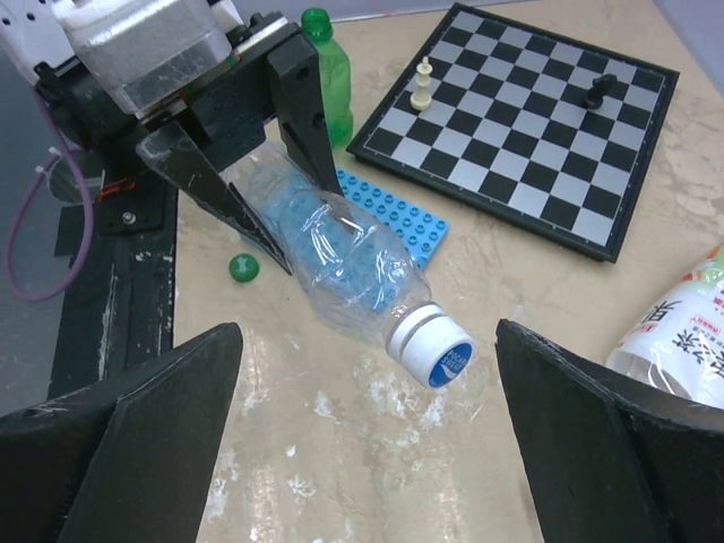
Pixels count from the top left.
(1) How far away does the green bottle sit from the point where this was shot, in centimeters? Return JSON.
Solution: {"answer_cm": 44.1}
(2) Estimate the distance from the camera to the loose green cap. Report lengths in centimeters. Return JSON.
Solution: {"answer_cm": 45.6}
(3) To grasp the loose green cap, what opening width is needed, in centimeters? Return JSON.
Solution: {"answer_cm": 3.0}
